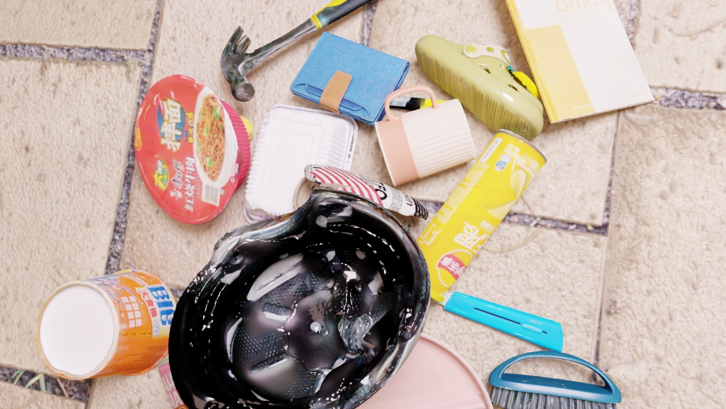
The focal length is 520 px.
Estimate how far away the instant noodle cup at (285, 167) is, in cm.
69.1
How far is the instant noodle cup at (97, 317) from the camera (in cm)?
69.2
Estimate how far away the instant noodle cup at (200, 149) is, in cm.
69.4
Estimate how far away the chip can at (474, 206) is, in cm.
63.0
